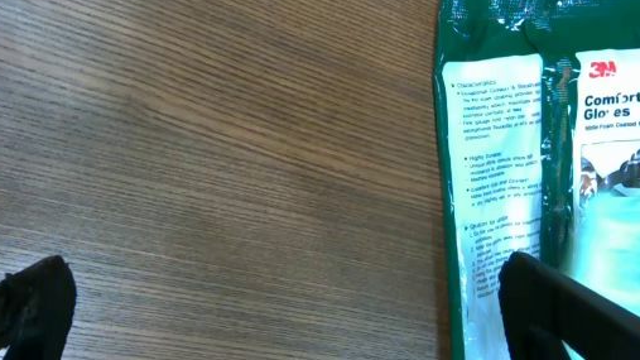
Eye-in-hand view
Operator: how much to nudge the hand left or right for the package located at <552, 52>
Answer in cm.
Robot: right: 13 cm
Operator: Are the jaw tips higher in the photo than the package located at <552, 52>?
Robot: no
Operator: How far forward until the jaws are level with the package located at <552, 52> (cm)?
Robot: 13 cm
